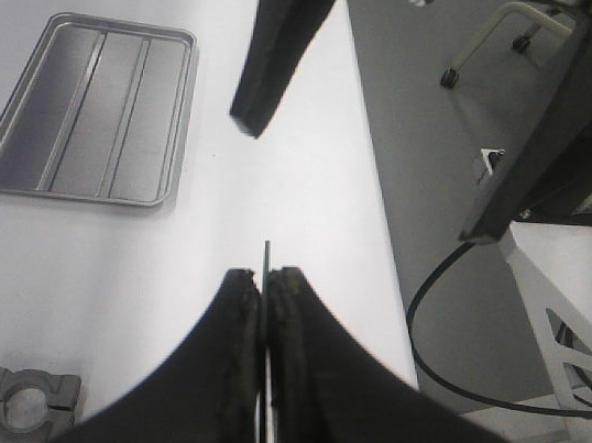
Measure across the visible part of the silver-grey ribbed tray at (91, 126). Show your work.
Real size ≈ 14.9 cm
Edge pixels: (12, 98), (184, 125)
Size in pixels = √((184 - 12)² + (125 - 98)²) = 174 px
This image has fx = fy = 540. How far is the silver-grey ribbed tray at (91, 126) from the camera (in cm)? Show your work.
Depth = focal length × real size / size in pixels = 540 × 14.9 / 174 = 46.2 cm
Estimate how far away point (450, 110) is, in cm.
205.6
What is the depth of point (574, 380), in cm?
44.9
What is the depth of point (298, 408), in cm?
7.8
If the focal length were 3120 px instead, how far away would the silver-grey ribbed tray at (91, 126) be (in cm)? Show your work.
Depth = focal length × real size / size in pixels = 3120 × 14.9 / 174 = 267.2 cm
